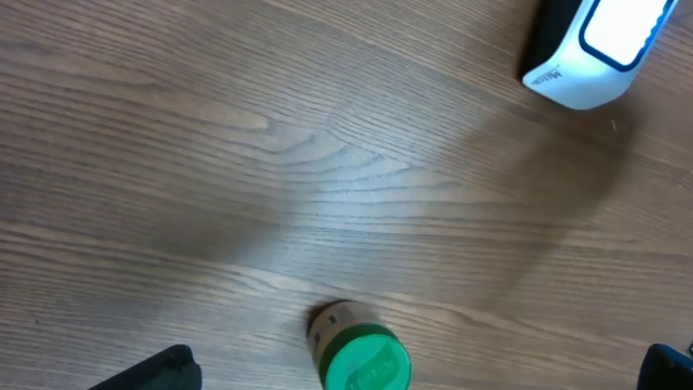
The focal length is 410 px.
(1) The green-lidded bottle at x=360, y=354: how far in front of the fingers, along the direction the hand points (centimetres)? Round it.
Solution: 15 cm.
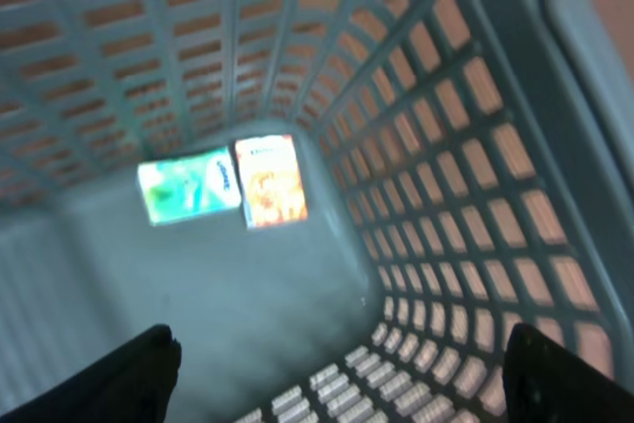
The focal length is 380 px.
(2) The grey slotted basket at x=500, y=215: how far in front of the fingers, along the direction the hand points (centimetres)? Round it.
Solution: 12 cm.
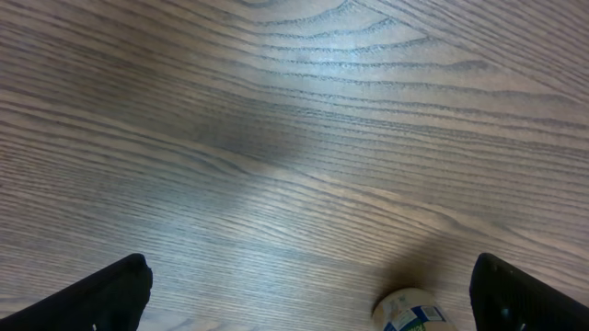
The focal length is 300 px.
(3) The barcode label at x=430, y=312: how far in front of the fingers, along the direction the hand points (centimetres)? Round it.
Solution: 11 cm.
